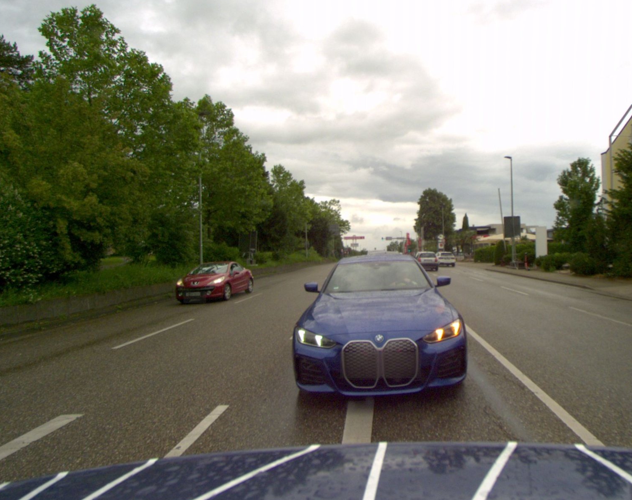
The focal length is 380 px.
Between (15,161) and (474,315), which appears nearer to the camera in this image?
(474,315)

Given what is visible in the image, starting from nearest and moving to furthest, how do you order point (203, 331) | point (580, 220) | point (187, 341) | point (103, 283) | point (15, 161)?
point (187, 341)
point (203, 331)
point (15, 161)
point (103, 283)
point (580, 220)

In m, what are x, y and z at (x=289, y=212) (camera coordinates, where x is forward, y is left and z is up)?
(38.50, 2.05, 3.66)

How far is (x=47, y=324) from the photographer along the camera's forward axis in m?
11.5

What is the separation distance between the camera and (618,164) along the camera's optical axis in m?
14.3

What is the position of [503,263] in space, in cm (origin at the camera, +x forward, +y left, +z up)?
(3081, -1643, -113)

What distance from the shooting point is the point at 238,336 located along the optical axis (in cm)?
837

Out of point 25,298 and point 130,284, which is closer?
point 25,298

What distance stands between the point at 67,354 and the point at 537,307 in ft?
35.5

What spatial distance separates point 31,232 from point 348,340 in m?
10.8

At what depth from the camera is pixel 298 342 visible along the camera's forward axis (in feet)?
13.0

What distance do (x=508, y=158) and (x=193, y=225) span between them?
23.2m

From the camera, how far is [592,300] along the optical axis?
11130 millimetres

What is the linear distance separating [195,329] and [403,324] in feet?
22.8

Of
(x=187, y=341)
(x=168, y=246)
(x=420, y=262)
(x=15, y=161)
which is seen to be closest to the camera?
(x=187, y=341)

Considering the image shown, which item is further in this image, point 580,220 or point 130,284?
point 580,220

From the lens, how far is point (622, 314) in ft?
27.2

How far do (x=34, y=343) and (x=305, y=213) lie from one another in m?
34.5

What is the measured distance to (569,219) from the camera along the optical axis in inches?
1504

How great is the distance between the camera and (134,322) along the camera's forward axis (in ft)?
37.7

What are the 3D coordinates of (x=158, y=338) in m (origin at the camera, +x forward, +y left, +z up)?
(8.90, 3.19, -1.89)

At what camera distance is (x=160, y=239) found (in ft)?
61.5

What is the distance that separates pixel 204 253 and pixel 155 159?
312 inches
